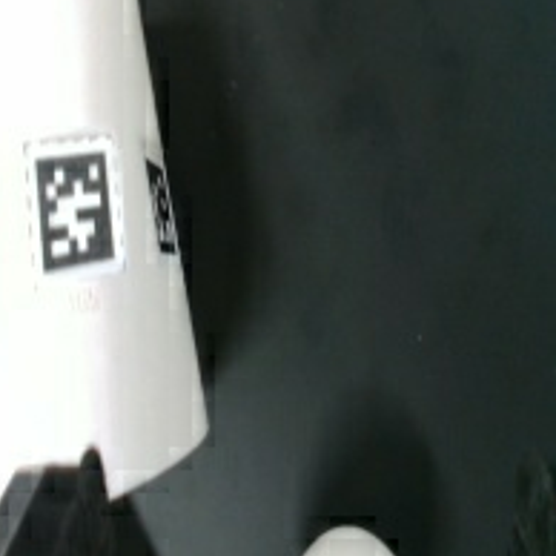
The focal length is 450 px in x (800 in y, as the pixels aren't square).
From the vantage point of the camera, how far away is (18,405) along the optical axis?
13.5cm

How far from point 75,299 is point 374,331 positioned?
0.122 m

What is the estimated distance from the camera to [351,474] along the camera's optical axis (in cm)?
20.9

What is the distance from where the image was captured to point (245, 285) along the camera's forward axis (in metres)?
0.207

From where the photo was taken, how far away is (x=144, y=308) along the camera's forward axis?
0.152m

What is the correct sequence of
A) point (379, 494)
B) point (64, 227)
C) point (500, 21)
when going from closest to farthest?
point (64, 227) < point (500, 21) < point (379, 494)

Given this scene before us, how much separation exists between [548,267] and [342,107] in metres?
0.096

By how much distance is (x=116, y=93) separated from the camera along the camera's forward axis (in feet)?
0.509

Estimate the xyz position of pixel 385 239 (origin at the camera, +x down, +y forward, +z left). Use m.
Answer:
(-0.010, 0.198, -0.047)

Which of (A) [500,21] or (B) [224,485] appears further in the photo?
(B) [224,485]

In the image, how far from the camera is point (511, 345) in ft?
0.645

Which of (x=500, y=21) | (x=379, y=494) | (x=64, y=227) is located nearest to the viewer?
(x=64, y=227)

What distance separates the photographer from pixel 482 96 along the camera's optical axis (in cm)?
18.9

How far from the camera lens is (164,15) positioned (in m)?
0.201

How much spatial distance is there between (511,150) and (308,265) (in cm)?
9.1

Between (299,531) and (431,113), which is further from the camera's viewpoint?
(299,531)

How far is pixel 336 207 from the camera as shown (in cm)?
19.9

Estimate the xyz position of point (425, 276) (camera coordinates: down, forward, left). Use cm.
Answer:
(0.0, 19.8, -6.5)

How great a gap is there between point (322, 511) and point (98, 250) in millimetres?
122

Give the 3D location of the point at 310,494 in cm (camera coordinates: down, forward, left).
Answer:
(5.7, 21.2, -1.5)

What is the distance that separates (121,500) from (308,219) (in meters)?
0.118

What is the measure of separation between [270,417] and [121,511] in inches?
3.08

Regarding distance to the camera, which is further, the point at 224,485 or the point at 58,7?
the point at 224,485
